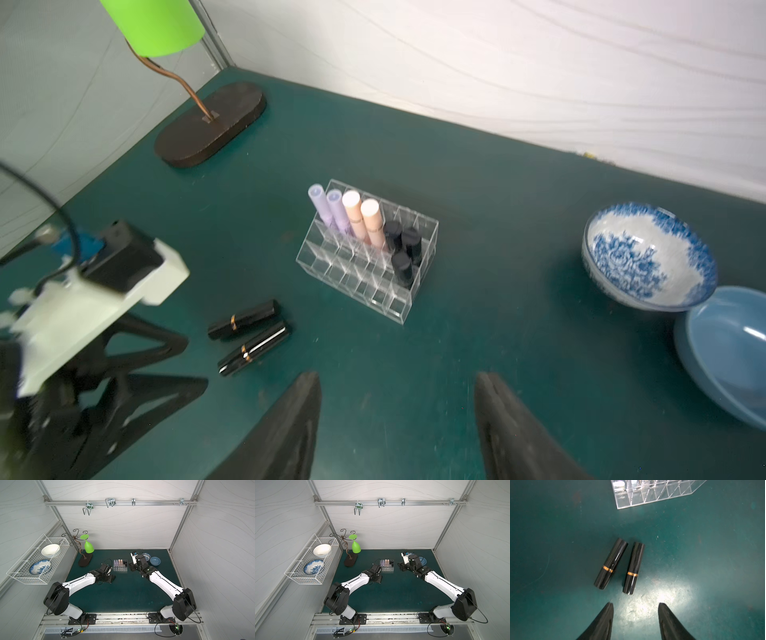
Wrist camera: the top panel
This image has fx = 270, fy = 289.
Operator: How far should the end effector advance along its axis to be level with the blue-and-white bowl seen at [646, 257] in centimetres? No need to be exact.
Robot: about 20 cm
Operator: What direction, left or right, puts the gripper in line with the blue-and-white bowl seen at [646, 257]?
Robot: right
